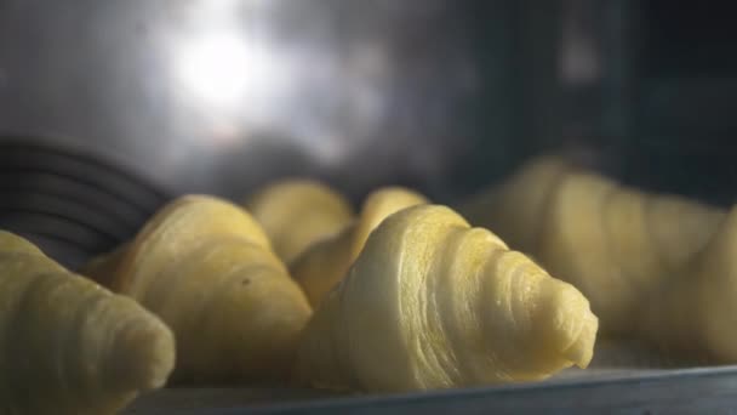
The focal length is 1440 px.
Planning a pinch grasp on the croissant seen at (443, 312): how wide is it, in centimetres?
~6.8 cm
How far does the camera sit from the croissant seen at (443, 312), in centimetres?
~54.7 cm
